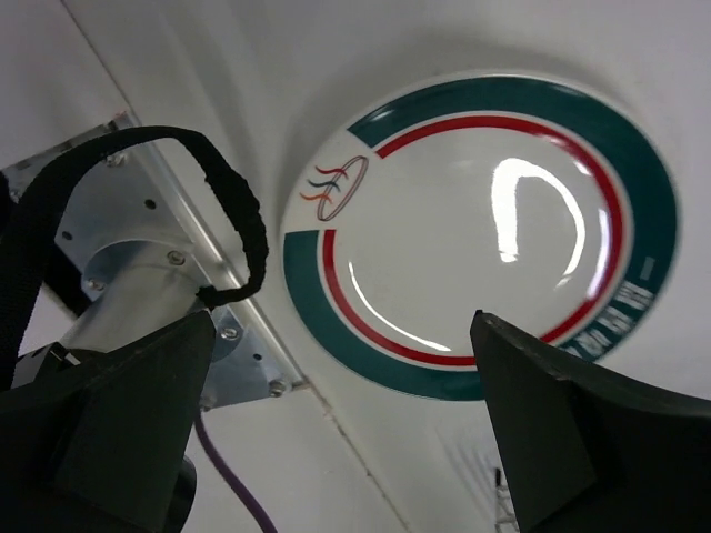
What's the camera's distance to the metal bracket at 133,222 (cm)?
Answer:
22.5 centimeters
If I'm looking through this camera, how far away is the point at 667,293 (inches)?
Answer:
9.7 inches
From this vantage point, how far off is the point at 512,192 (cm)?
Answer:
21.6 centimeters
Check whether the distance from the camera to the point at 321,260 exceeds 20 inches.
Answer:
No
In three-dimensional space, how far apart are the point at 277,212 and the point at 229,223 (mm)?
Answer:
30 millimeters
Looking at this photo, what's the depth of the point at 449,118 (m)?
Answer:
0.191 meters
